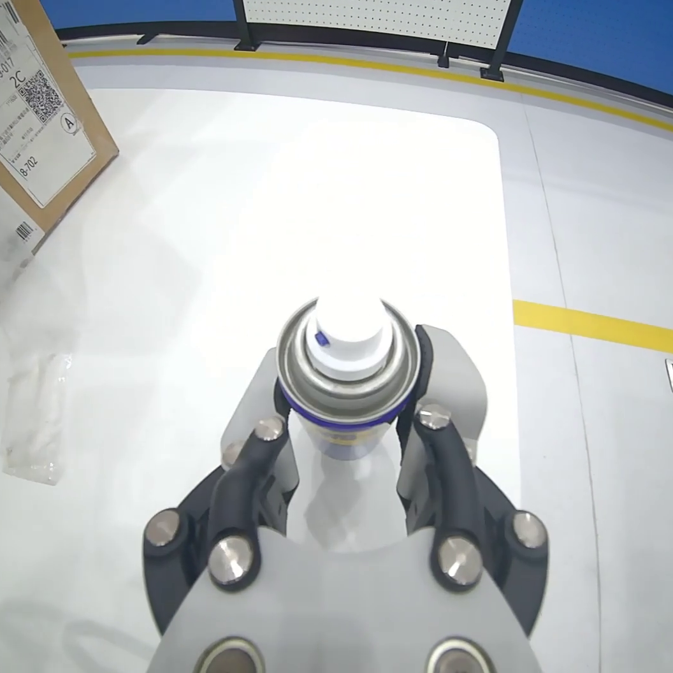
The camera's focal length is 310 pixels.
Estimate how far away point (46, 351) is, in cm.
18.9
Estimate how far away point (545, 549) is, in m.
0.064
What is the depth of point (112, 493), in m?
0.158
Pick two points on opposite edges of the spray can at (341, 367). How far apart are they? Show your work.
Actual size ≈ 4.1 cm
Edges: (284, 326), (401, 410)
Size in the image = √((401 − 284)² + (410 − 326)²) = 144 px
